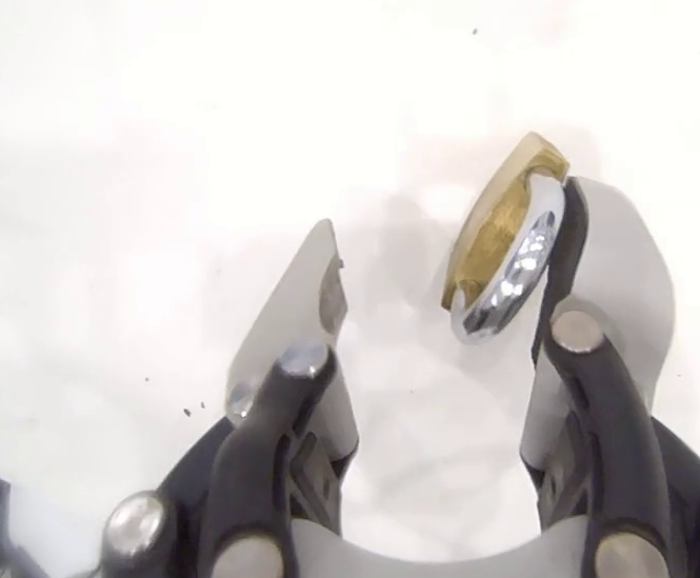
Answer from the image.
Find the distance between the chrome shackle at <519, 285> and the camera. 8.0 centimetres
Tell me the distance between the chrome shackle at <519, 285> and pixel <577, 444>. 2.5 centimetres
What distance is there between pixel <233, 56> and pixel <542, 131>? 8.7 centimetres
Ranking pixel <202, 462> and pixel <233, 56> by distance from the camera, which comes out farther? pixel <233, 56>
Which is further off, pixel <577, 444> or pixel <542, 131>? pixel <542, 131>
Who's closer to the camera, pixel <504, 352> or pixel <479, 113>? pixel <479, 113>
